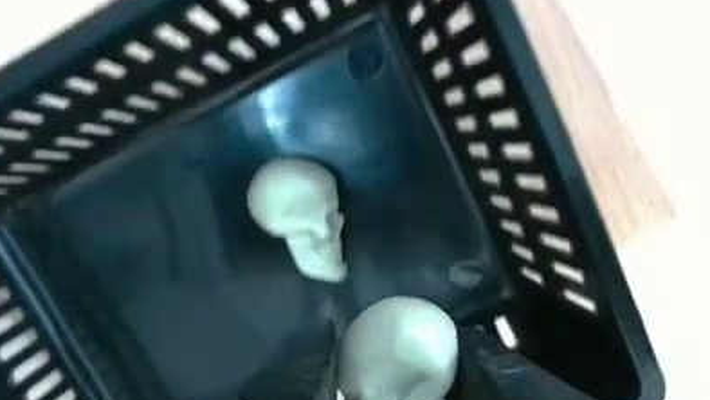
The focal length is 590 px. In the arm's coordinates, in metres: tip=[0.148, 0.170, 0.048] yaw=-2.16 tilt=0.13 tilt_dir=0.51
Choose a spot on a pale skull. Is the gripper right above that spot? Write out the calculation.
Pale skull: pixel (400, 377)
Spot straight below the gripper: (407, 358)
Offset right in the picture ~ 0.000 m
Offset up in the picture ~ 0.002 m
Picture right, in the arm's axes = (cos(yaw), sin(yaw)) = (cos(-2.16), sin(-2.16)) = (-0.556, -0.831)
Picture up, in the arm's axes = (-sin(yaw), cos(yaw)) = (0.831, -0.556)
Move = offset right * picture right + offset up * picture up = 0.000 * (-0.556, -0.831) + 0.002 * (0.831, -0.556) = (0.002, -0.001) m
New position = tip + move = (0.148, 0.170) + (0.002, -0.001) = (0.150, 0.169) m
Length of the move = sqrt(0.002**2 + (-0.001)**2) = 0.002 m
Lined up (within 0.02 m)? 0.002 < 0.02, so yes
